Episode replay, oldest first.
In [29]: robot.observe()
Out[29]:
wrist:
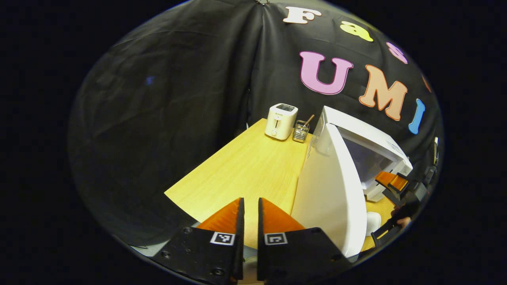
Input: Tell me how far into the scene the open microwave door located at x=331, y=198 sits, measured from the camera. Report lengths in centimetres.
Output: 13.0 centimetres.
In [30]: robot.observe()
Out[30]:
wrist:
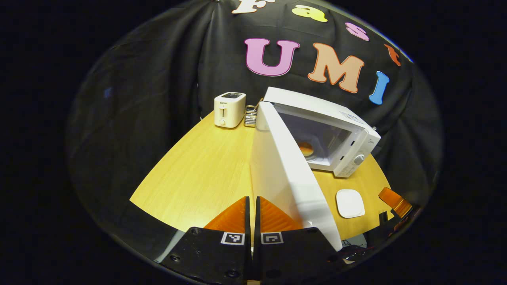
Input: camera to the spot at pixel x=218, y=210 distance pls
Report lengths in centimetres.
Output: 26.6 centimetres.
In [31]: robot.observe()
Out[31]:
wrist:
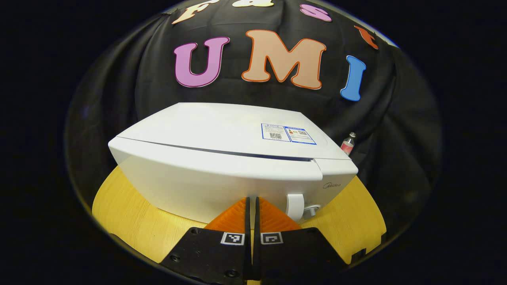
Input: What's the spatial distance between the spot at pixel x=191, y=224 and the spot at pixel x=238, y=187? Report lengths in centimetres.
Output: 23.1 centimetres.
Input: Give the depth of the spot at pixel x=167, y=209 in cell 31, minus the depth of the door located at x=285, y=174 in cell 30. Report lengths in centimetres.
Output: 6.7 centimetres.
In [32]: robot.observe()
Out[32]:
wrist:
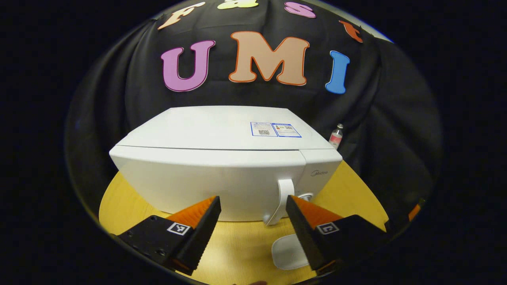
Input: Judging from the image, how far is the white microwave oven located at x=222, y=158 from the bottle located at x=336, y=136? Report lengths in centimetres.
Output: 50.3 centimetres.
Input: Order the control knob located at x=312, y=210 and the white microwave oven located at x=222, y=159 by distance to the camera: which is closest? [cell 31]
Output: The white microwave oven.
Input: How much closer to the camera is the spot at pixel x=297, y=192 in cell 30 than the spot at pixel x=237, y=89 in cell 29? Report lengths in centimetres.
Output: 58.6 centimetres.
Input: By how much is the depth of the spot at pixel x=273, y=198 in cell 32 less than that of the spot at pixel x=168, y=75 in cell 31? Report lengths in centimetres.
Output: 26.7 centimetres.
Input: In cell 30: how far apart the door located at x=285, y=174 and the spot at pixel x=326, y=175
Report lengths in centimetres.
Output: 37.7 centimetres.
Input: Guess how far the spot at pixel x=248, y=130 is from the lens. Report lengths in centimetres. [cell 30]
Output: 61.2 centimetres.
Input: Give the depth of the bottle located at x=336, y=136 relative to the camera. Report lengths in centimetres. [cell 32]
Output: 45.6 centimetres.
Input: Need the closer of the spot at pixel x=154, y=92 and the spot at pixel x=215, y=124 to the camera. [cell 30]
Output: The spot at pixel x=154, y=92.
